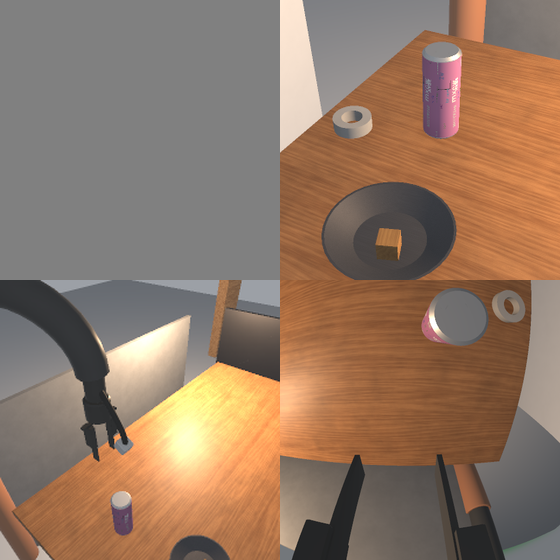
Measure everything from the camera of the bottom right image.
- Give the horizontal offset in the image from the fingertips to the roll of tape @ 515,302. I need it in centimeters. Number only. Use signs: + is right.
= 18.8
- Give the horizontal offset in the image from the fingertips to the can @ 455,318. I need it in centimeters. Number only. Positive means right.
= 4.7
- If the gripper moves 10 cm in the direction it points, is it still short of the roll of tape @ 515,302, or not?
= yes
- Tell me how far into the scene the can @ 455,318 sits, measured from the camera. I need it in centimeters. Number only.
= 11.1
